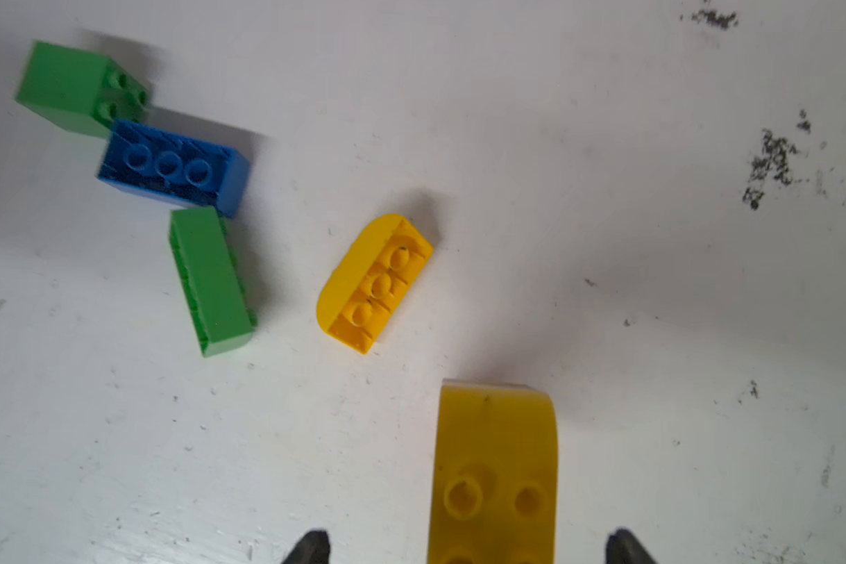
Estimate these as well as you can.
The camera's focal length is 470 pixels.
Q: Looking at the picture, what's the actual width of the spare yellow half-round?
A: About 3.7 cm.
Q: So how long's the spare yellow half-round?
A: About 6.4 cm.
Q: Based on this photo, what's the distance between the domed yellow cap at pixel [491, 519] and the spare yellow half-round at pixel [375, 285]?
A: About 14.6 cm.
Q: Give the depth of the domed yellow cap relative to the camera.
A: About 11.2 cm.
